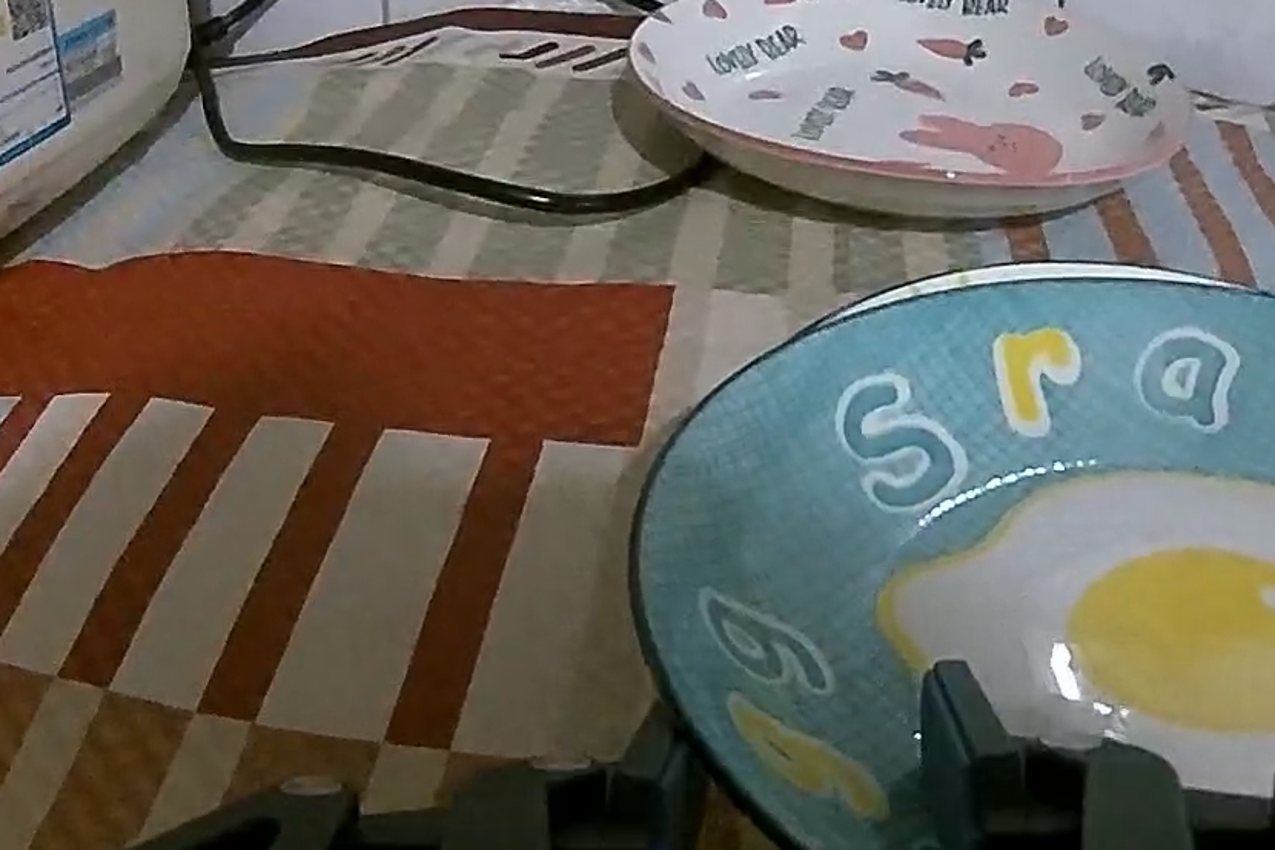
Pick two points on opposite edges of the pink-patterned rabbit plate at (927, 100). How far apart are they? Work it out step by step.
Real span: about 19.5 cm
Opposite edges: (633, 69), (1187, 129)
Span in the image = sqrt((1187 - 633)^2 + (129 - 69)^2) = 557 px
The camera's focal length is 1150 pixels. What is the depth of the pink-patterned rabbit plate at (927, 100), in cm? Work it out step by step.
Depth = focal length * real span / span in the image = 1150 * 19.5 / 557 = 40.3 cm
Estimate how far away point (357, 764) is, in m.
0.191
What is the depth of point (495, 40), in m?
0.460
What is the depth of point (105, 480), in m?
0.241
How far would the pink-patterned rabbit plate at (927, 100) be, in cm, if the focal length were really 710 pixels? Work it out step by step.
Depth = focal length * real span / span in the image = 710 * 19.5 / 557 = 24.9 cm
